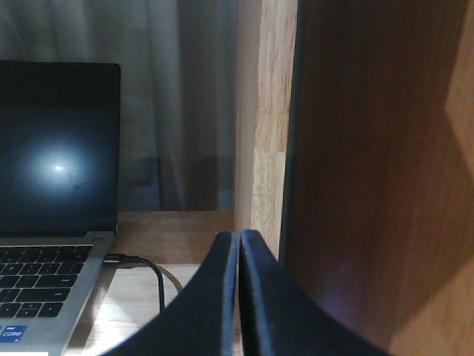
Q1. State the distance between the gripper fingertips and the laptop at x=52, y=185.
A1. 42.3 centimetres

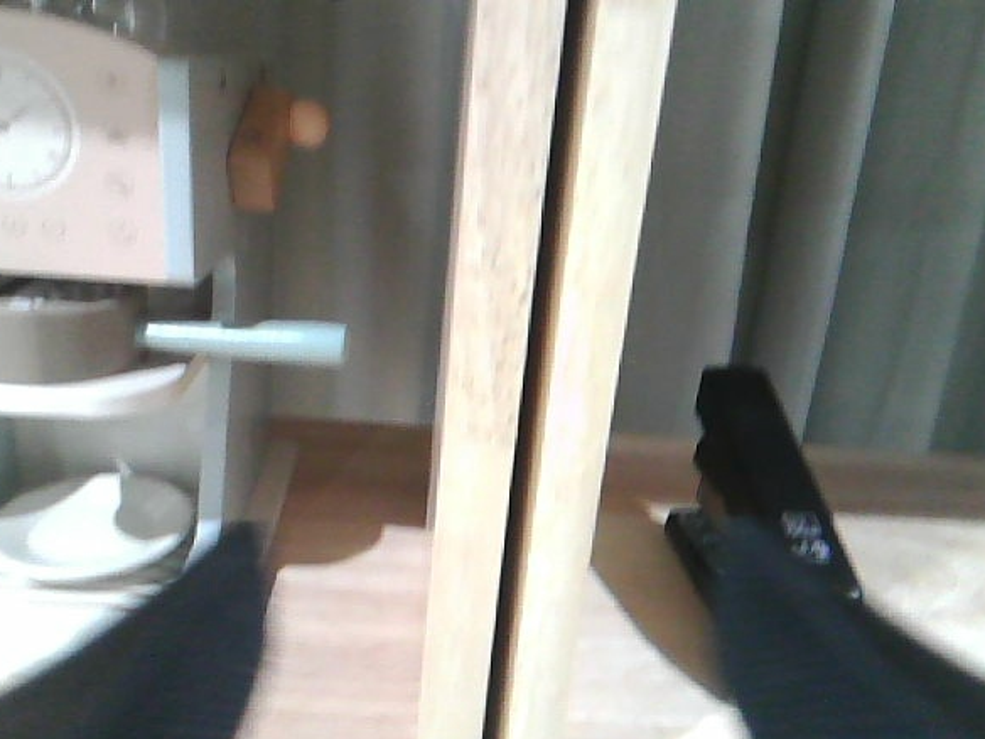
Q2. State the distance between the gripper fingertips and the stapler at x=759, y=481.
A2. 25.5 centimetres

